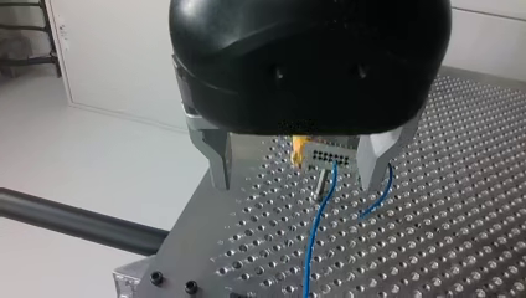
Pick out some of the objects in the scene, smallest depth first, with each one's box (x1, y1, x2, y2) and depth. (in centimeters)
black bolt: [150, 271, 164, 286]; 31.1 cm
metal pin: [314, 169, 329, 201]; 41.8 cm

